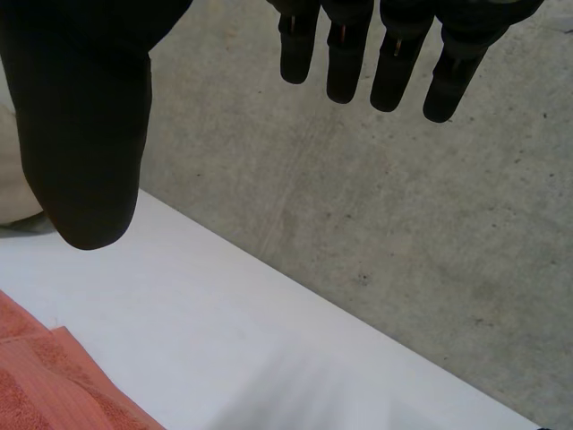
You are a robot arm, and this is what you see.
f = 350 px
Distance of the orange towel near [55, 385] from the lens? I need it in m. -> ~0.284 m
Determine whether the point at [319, 89] is positioned at a distance of less than 0.9 m from the camera. Return a boolean. -> True
Camera distance of the point at [307, 176]? I need it in m. -> ~0.693 m
What's the z-distance of the point at [370, 395] from the camera? I need it in m. -> ~0.458 m
What margin of depth does the point at [197, 162] have over the point at [72, 382]? I need it in m. -> ~0.500 m
What's the camera depth reading for the point at [486, 68]? I need it in m. -> ~0.562 m
What's the 3D distance the orange towel near [55, 385] to the point at [319, 89]? I need it in m. -> ~0.596 m
What is the distance between the camera and the point at [321, 322]? I need it in m. -> ~0.597 m
